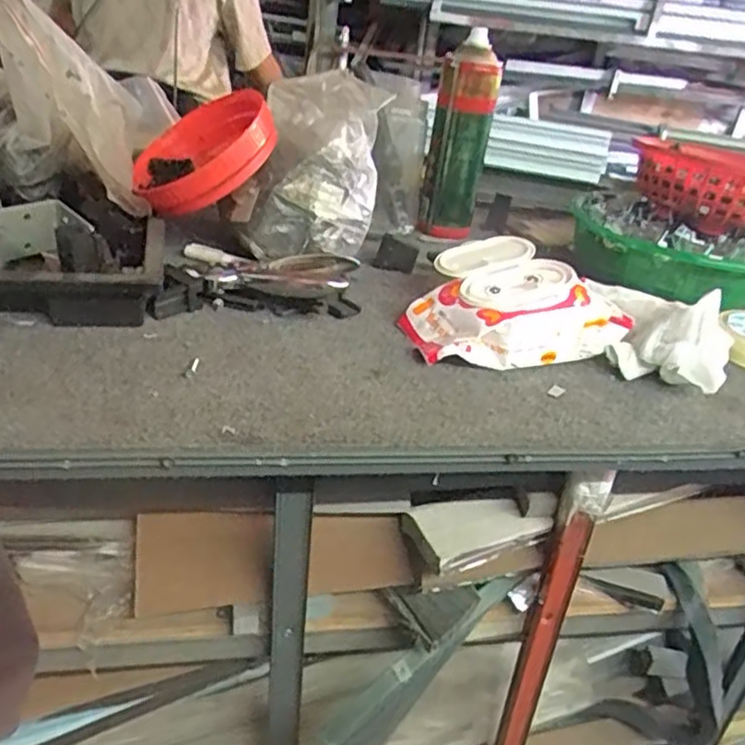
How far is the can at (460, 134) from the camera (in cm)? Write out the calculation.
Endpoints: (479, 26), (441, 239)
Actual size ~ 24.0 cm
Apparent size = sqrt((479 - 441)**2 + (239 - 26)**2) = 216 px
Focal length ~ 700 px
Depth = focal length * actual size / apparent size = 700 * 24.0 / 216 = 77.8 cm
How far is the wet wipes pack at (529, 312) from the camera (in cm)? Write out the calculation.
Endpoints: (396, 321), (633, 321)
Actual size ~ 20.3 cm
Apparent size = 633 - 396 = 237 px
Depth = focal length * actual size / apparent size = 700 * 20.3 / 237 = 60.0 cm
